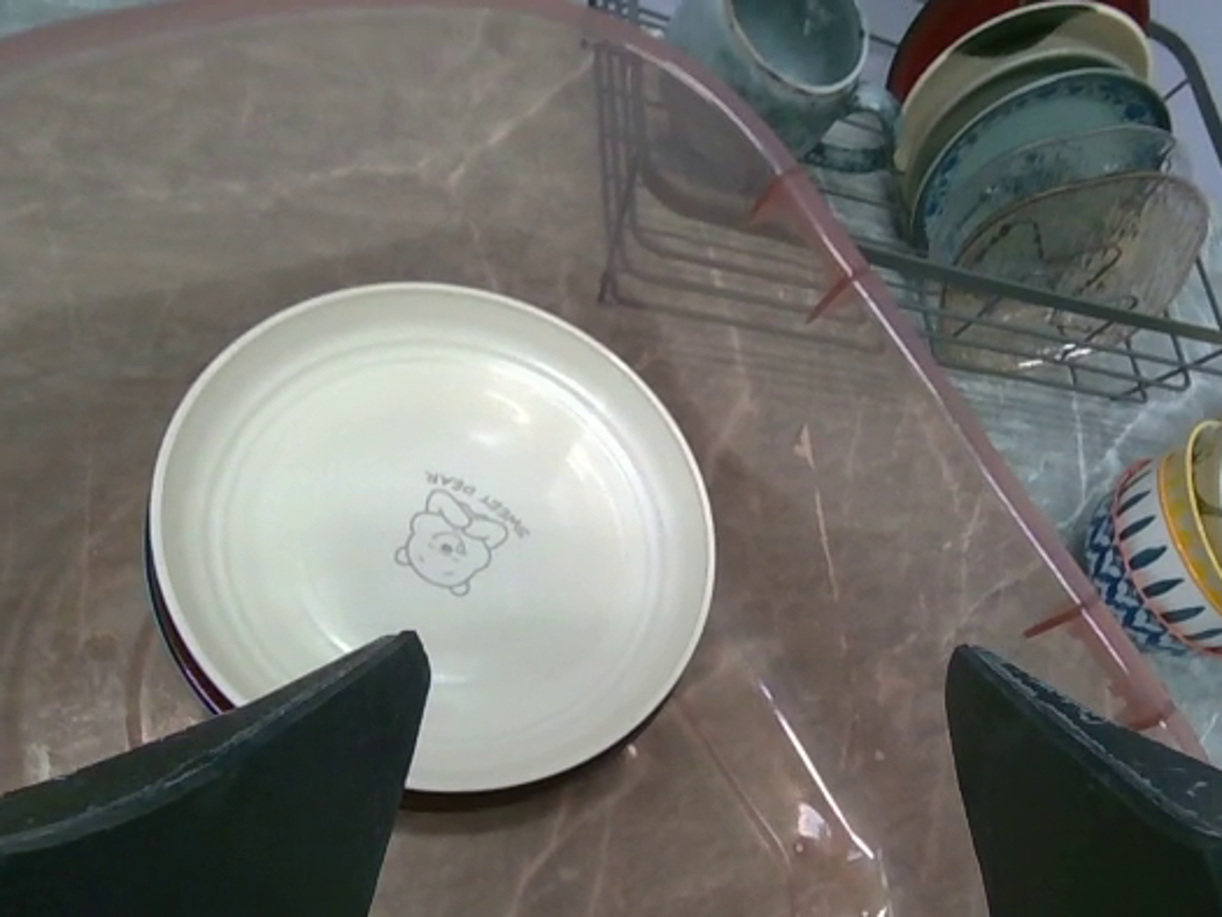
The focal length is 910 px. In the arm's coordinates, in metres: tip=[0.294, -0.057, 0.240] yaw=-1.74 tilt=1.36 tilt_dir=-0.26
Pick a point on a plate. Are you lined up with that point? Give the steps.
Plate: pixel (429, 457)
Going straight down, the gripper lands at: (447, 849)
Gap right in the picture ≈ -0.033 m
Gap up in the picture ≈ 0.140 m
Picture right, in the arm's axes = (cos(yaw), sin(yaw)) = (cos(-1.74), sin(-1.74)) = (-0.168, -0.986)
Picture up, in the arm's axes = (-sin(yaw), cos(yaw)) = (0.986, -0.168)
Move = gap right × picture right + gap up × picture up = -0.033 × (-0.168, -0.986) + 0.140 × (0.986, -0.168) = (0.144, 0.009) m
New position = tip + move = (0.294, -0.057) + (0.144, 0.009) = (0.438, -0.048) m
Length of the move = √(0.144² + 0.009²) = 0.144 m
Lined up (within 0.02 m)? 0.144 ≥ 0.02, so no
